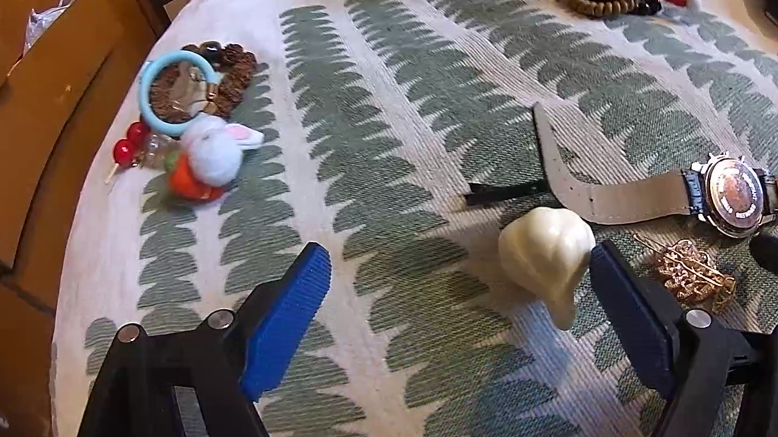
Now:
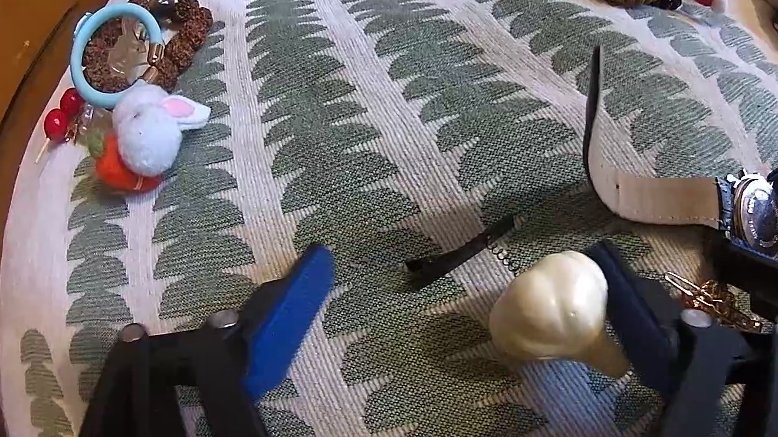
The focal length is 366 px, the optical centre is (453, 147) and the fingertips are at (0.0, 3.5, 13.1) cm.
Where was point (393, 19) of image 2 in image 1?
[409, 53]
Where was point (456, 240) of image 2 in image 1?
[460, 215]
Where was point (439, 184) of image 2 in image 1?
[446, 176]
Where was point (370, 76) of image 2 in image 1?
[392, 100]
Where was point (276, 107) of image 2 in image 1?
[318, 129]
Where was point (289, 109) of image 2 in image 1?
[329, 130]
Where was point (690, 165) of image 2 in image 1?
[657, 145]
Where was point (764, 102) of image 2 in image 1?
[736, 85]
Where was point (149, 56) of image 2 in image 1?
[207, 94]
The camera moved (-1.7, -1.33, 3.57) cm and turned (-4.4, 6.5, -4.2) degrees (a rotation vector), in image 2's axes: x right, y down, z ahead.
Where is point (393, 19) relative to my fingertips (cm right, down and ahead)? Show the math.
Same point in image 1: (409, 53)
Lens distortion: too large to triangulate
Depth by eye ≈ 18.6 cm
Right of the camera ≈ -3.2 cm
Down from the camera ≈ -6.9 cm
From the fingertips = (right, down, depth) − fingertips = (-3.2, -6.9, 18.6) − (0.0, 3.5, 13.1) = (-3.2, -10.4, 5.5) cm
If I closed now, would that point be between the fingertips? no
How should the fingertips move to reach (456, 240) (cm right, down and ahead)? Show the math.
Same point in image 1: (460, 215)
Lens distortion: small
Corrected for the turn = (460, 215) rotated by (4.4, -6.5, 4.2) degrees = (415, 185)
Shift in y = 185 − 240 = -55 px
Pixels from centre = 185 − 147 = 38 px
Depth = (focal length × move down − pixels from centre × move ahead) ÷ shift = (366 × (-1.33) − 38 × 3.57) ÷ (-55) = (-486.78 − 135.66) ÷ (-55) = -622.44 ÷ (-55) = 11.3 cm
Right of the camera = (x − centre x) × depth ÷ focal length = (456 − 453) × 11.3 ÷ 366 = 0.1 cm
Down from the camera = (y − centre y) × depth ÷ focal length = (240 − 147) × 11.3 ÷ 366 = 2.9 cm
From the fingertips = (right, down, depth) − fingertips = (0.1, 2.9, 11.3) − (0.0, 3.5, 13.1) = (0.1, -0.6, -1.8) cm
If I closed now, would that point be between the fingertips? yes
